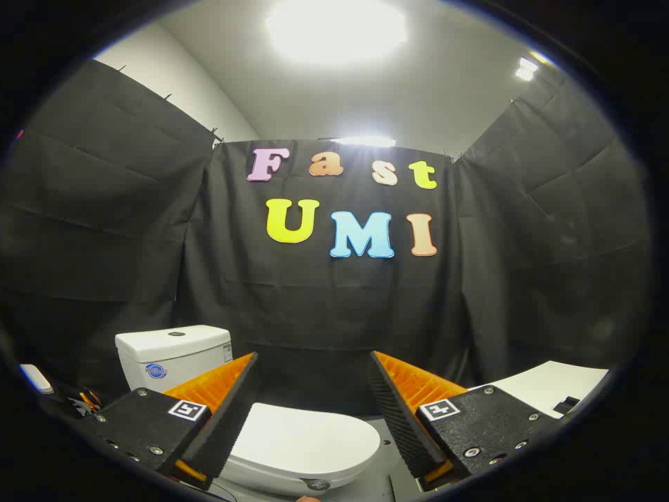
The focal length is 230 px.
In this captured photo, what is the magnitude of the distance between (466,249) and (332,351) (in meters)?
0.96

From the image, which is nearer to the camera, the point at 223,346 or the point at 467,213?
the point at 223,346

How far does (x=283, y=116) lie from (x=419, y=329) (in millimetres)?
3387

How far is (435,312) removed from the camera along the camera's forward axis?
1149 mm

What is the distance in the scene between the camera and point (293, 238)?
1.24 metres

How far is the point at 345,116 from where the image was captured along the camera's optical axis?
2.58 metres

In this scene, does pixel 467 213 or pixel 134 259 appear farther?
pixel 467 213

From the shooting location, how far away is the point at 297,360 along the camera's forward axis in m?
1.03

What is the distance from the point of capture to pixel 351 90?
2147 millimetres

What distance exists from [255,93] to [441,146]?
8.957 feet

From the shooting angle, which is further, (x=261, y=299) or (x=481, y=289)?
(x=261, y=299)

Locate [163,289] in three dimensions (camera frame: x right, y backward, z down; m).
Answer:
(-0.899, -0.943, 0.225)

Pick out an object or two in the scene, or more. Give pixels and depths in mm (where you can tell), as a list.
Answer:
- grey floor panel [384, 484]
- white tank [173, 357]: 365 mm

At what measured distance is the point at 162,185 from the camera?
0.99 meters

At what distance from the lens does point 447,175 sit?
4.854ft

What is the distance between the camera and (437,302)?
3.834 ft

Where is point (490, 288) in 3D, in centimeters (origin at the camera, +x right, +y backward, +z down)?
(75.5, -89.9, 19.8)

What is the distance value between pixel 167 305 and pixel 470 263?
1.64 m
